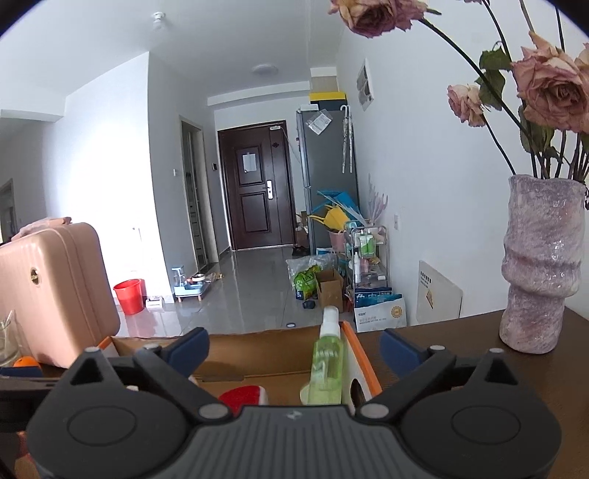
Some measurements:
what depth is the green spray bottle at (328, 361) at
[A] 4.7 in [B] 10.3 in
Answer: B
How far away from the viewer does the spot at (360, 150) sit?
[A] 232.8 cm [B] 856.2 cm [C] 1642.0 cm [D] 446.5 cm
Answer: A
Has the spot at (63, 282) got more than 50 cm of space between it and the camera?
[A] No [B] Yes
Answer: A
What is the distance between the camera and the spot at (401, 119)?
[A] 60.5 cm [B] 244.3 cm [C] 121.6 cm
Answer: C
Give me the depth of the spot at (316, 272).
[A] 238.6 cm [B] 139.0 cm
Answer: A
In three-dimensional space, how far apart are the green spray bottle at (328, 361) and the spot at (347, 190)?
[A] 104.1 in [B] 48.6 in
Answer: A
